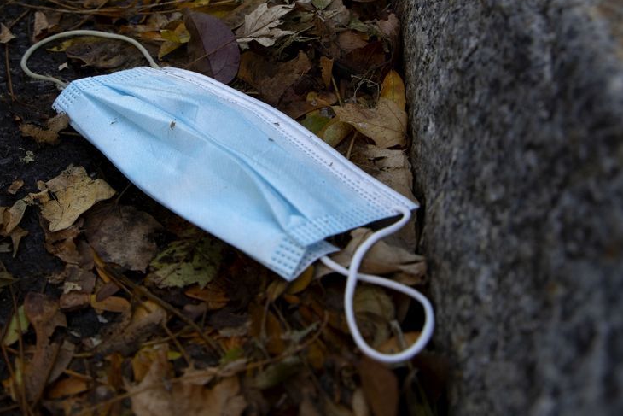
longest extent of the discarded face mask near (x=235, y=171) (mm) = 223
